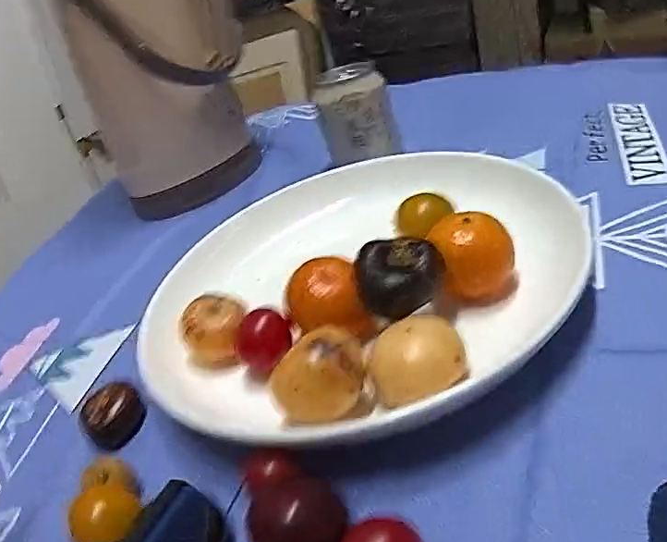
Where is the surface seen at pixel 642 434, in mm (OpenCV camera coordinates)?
(123, 65, 197)

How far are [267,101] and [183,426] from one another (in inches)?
51.78

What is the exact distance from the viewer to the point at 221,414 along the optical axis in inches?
10.60

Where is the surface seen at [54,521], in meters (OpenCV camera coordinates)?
(-0.159, 0.130, 0.264)

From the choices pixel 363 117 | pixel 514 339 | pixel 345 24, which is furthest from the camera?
pixel 345 24

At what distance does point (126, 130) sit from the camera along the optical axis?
53.9 cm

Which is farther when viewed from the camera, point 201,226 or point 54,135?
point 54,135

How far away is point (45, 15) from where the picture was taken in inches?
55.24

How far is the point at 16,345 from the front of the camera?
0.457m

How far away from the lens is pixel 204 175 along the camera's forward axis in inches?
22.23

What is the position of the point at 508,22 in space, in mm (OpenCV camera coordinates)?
(413, -634, 1283)

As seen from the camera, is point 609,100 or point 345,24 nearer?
point 609,100

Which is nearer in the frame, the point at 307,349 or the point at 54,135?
the point at 307,349

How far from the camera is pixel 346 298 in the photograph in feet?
0.904

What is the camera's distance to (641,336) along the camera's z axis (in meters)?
0.240

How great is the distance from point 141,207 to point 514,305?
0.439 m

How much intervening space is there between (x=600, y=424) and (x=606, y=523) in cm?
4.9

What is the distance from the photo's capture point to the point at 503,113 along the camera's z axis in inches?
20.65

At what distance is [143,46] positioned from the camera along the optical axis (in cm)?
47.2

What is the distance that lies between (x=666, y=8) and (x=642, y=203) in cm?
109.1

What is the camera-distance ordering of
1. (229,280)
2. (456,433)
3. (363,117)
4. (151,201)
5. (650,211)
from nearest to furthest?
(456,433) → (650,211) → (229,280) → (363,117) → (151,201)

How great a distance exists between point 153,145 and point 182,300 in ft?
0.820
